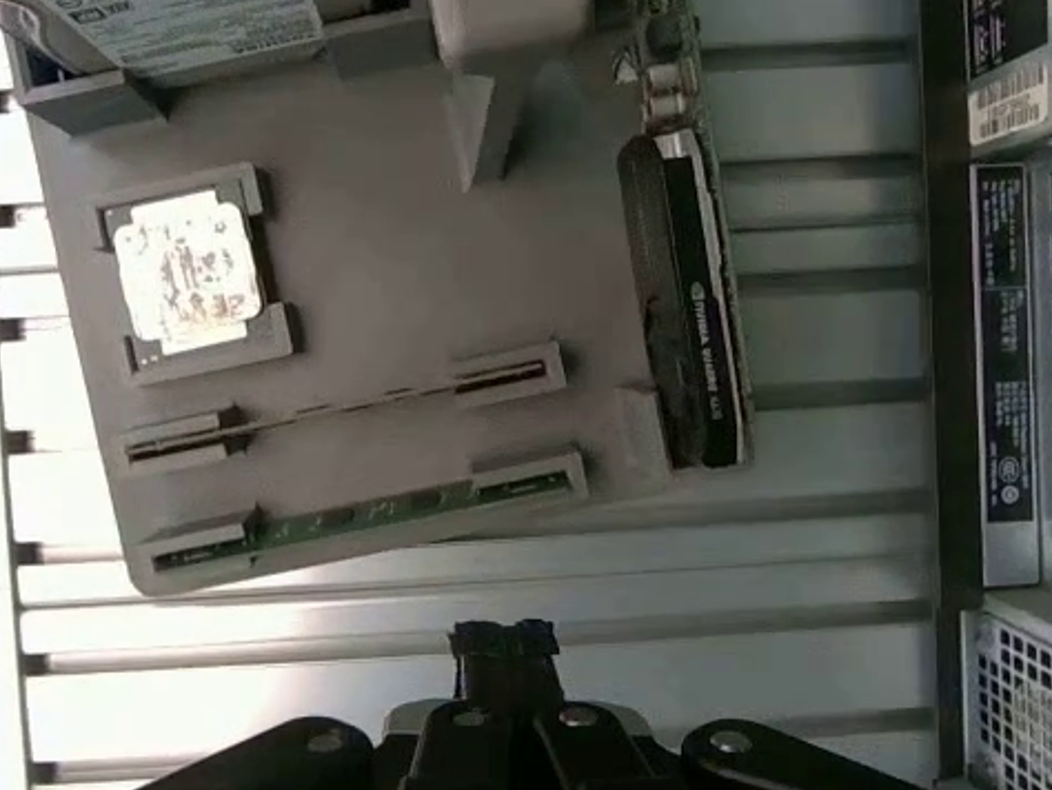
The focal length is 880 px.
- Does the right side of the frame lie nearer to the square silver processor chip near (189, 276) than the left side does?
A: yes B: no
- B
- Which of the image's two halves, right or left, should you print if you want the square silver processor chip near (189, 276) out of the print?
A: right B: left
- A
